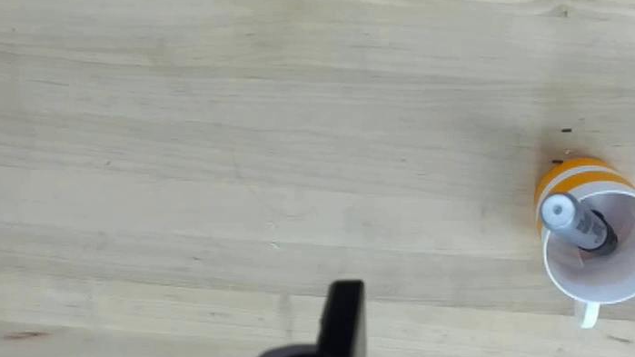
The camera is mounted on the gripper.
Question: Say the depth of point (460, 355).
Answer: 49.2 centimetres

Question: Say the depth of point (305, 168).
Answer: 47.1 centimetres

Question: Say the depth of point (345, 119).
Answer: 45.6 centimetres

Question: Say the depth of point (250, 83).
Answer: 46.1 centimetres

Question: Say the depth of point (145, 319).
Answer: 53.1 centimetres

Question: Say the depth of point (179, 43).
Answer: 46.2 centimetres

